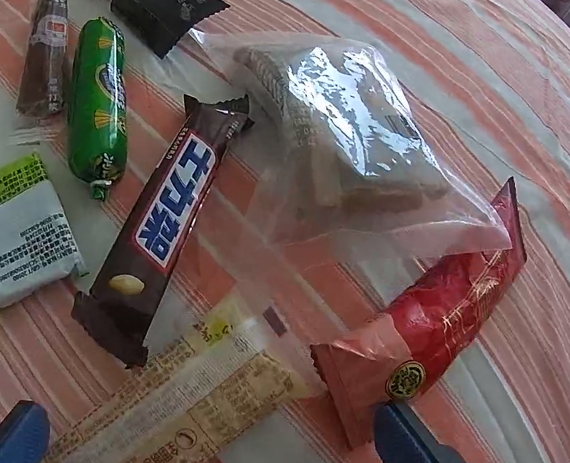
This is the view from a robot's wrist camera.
Looking through the camera, the brown chocolate bar at (167,226) is about 12.6 centimetres away.
The range from the camera to the green cylindrical sausage at (96,101) is 14.1 centimetres.
The 3D distance between the green cylindrical sausage at (96,101) and the brown chocolate bar at (167,226) comes to 6.7 centimetres.
From where the picture was taken, the spot at pixel (272,186) is about 16.3 centimetres away.
Of the pair the spot at pixel (488,296) and the squarish green-and-white pack at (4,244), the one farther out is the spot at pixel (488,296).
From the lens, the spot at pixel (222,153) is about 14.9 centimetres away.
The distance of the spot at pixel (488,296) from the squarish green-and-white pack at (4,244) is about 19.0 centimetres.
The front-to-back separation from the spot at pixel (37,420) back to the spot at pixel (149,378) is 2.4 centimetres.
